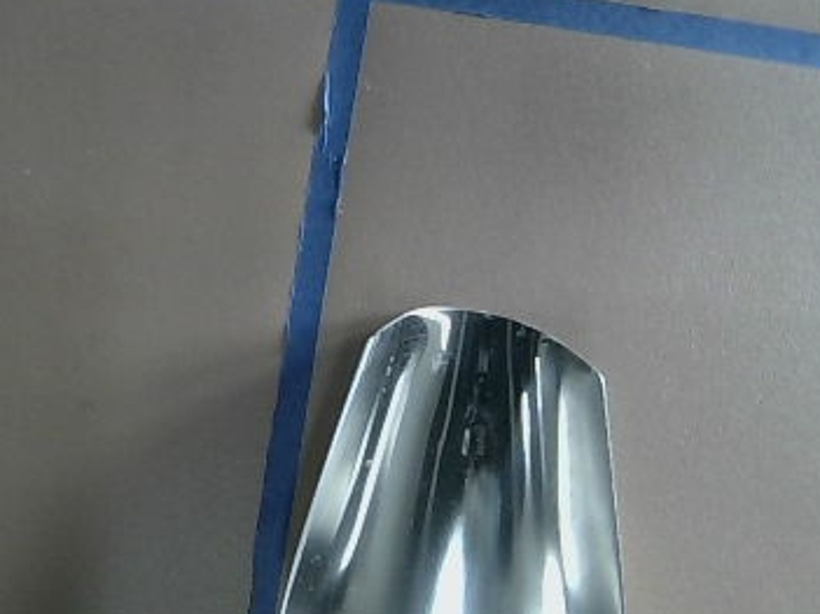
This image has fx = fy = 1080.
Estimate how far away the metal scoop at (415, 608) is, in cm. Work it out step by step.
Actual size ≈ 10.1 cm
Edges: (279, 608), (622, 608)
Size in pixels = 622 - 279 = 343 px
Distance from the camera = focal length · actual size / size in pixels = 1080 · 10.1 / 343 = 31.8 cm
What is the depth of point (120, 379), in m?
0.332
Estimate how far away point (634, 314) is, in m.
0.332
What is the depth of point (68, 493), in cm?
33.4
